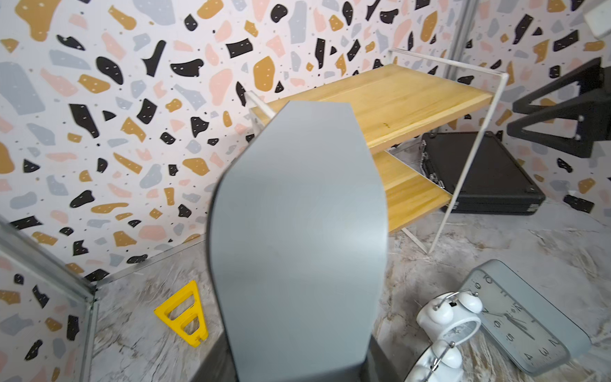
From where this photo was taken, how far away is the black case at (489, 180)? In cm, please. Roughly 60.7cm.
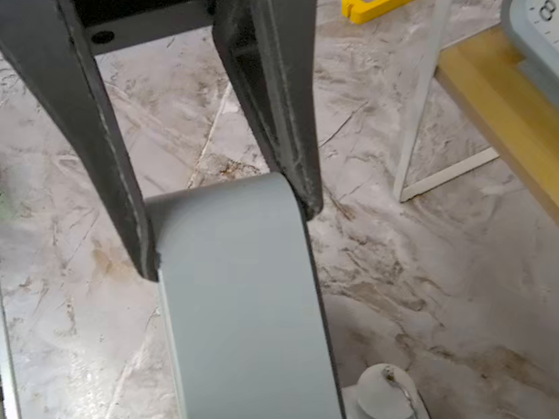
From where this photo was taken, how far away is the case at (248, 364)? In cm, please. Roughly 11.5cm.
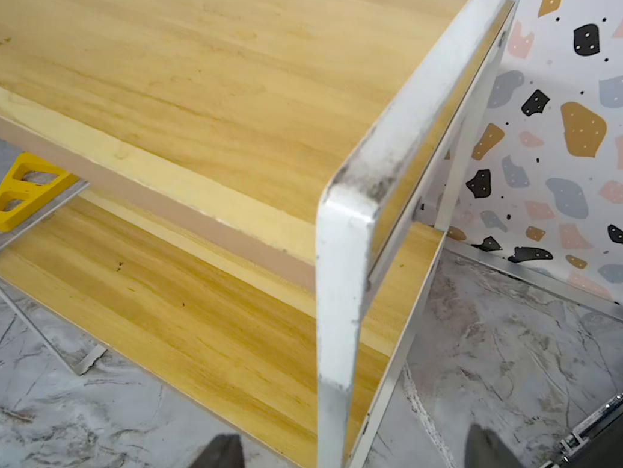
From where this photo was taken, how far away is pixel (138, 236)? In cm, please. Roughly 33.3cm.
